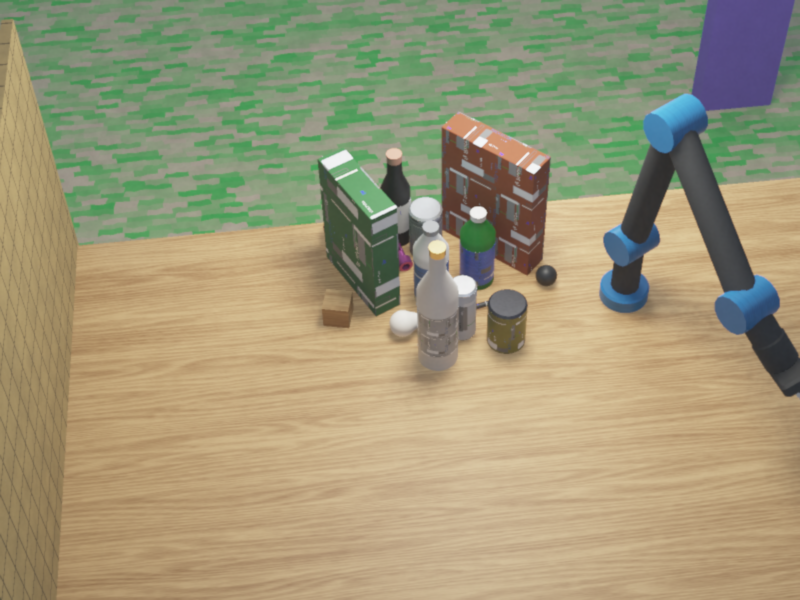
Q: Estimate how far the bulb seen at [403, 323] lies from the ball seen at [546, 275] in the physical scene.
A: 0.30m.
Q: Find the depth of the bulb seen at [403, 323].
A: 2.64m.
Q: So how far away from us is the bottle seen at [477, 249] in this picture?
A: 2.66m.
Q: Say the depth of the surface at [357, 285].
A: 2.73m.
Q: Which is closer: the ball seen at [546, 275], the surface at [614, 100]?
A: The ball seen at [546, 275].
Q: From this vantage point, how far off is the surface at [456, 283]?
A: 2.51m.
